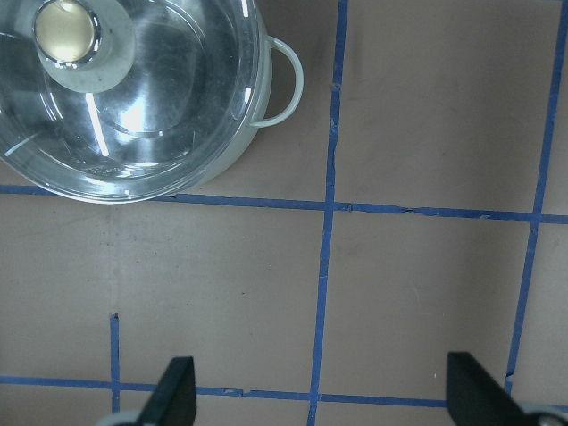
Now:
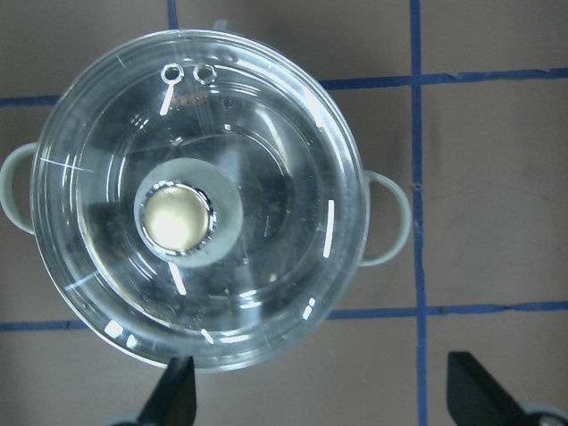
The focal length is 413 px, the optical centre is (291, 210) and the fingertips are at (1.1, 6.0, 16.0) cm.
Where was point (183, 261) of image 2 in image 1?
[76, 83]
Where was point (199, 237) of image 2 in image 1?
[85, 52]
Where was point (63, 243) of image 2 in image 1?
out of view
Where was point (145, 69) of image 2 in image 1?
out of view
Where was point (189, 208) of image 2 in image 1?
[77, 22]
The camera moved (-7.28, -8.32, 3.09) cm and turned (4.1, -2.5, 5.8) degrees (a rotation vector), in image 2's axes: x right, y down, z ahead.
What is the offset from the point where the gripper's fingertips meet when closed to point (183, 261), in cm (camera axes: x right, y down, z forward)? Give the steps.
Match in image 1: (76, 83)
Lens distortion: small
With the camera's turn undone = (76, 83) rotated by (-4.1, 2.5, -5.8) degrees = (92, 137)
Disparity in y = 137 - 261 = -124 px
Pixels from centre = 137 - 210 = -73 px
Depth = (focal length · move down - pixels from centre · move ahead) / disparity = (413 · (-8.32) - (-73) · 3.09) / (-124) = (-3436.16 - (-225.57)) / (-124) = -3210.59 / (-124) = 25.9 cm
Right of the camera = (x - centre x) · depth / focal length = (183 - 291) · 25.9 / 413 = -6.8 cm
Down from the camera = (y - centre y) · depth / focal length = (261 - 210) · 25.9 / 413 = 3.2 cm
Offset = (right, down, depth) - fingertips = (-6.8, 3.2, 25.9) - (1.1, 6.0, 16.0) = (-7.9, -2.8, 9.9) cm
Between the fingers? no
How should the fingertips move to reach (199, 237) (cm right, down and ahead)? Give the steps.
Match in image 1: (85, 52)
Lens distortion: small
With the camera's turn undone = (85, 52) rotated by (-4.1, 2.5, -5.8) degrees = (99, 107)
Disparity in y = 107 - 237 = -130 px
Pixels from centre = 107 - 210 = -103 px
Depth = (focal length · move down - pixels from centre · move ahead) / disparity = (413 · (-8.32) - (-103) · 3.09) / (-130) = (-3436.16 - (-318.27)) / (-130) = -3117.89 / (-130) = 24.0 cm
Right of the camera = (x - centre x) · depth / focal length = (199 - 291) · 24.0 / 413 = -5.3 cm
Down from the camera = (y - centre y) · depth / focal length = (237 - 210) · 24.0 / 413 = 1.6 cm
Offset = (right, down, depth) - fingertips = (-5.3, 1.6, 24.0) - (1.1, 6.0, 16.0) = (-6.4, -4.4, 8.0) cm
Between the fingers? no
